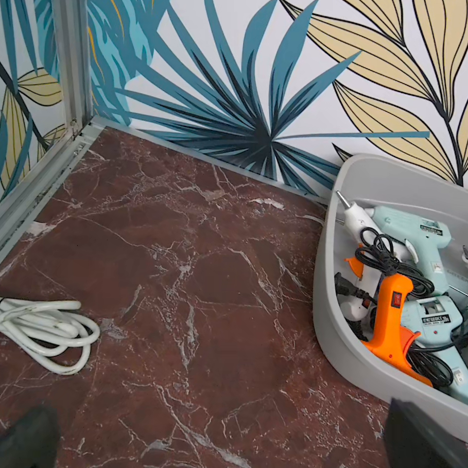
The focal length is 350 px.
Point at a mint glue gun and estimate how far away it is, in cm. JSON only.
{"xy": [426, 234], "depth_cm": 46.0}
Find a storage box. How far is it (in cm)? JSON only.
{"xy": [374, 180], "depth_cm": 53.3}
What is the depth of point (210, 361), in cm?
36.9
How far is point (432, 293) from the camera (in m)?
0.42
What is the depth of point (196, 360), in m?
0.37
